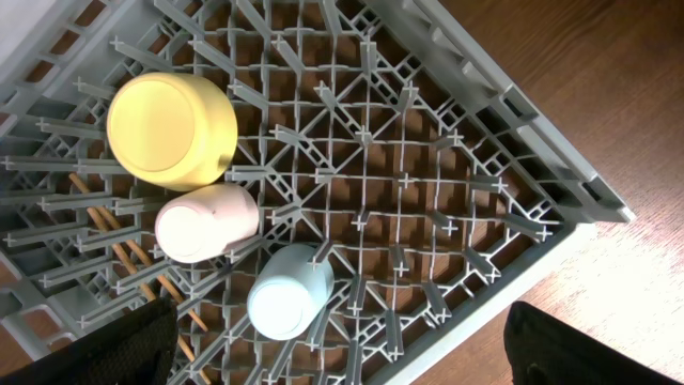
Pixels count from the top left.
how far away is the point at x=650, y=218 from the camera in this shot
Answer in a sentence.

Seen from the camera, the point at x=650, y=218 lies at a depth of 35.3 centimeters.

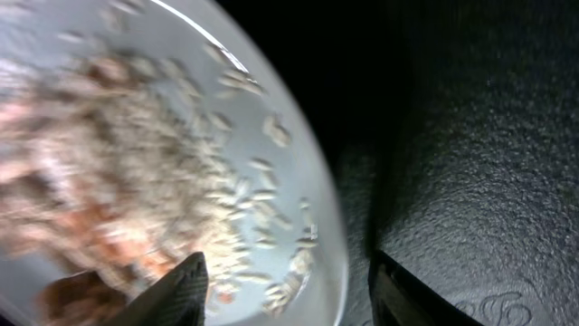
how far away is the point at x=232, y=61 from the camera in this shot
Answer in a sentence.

Seen from the camera, the point at x=232, y=61 lies at a depth of 8.0 centimeters.

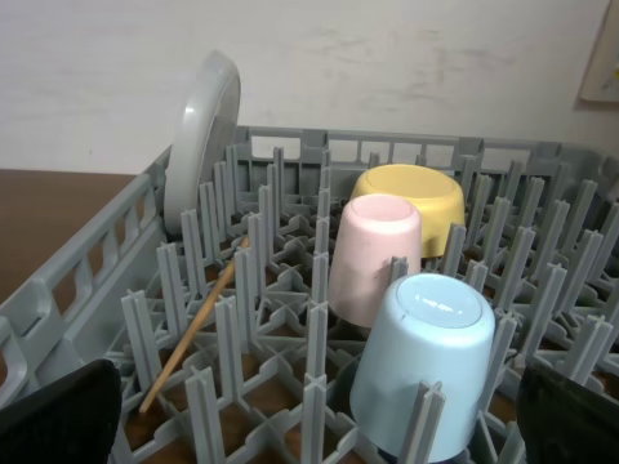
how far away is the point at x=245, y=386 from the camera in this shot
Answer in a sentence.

Seen from the camera, the point at x=245, y=386 lies at a depth of 27.8 centimeters.

